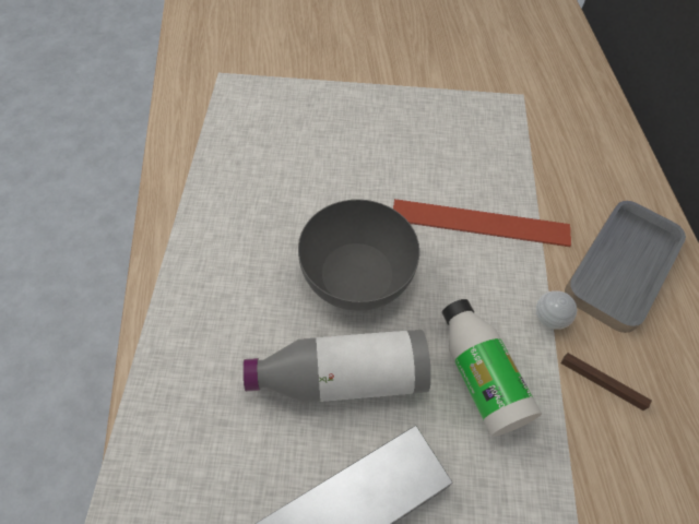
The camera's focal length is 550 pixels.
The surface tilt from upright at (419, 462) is 90 degrees.
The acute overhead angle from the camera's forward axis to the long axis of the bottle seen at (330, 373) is 82 degrees.
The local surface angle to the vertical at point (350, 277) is 90 degrees.
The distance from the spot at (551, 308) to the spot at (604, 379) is 3.3 inches.
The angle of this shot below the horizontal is 59 degrees.
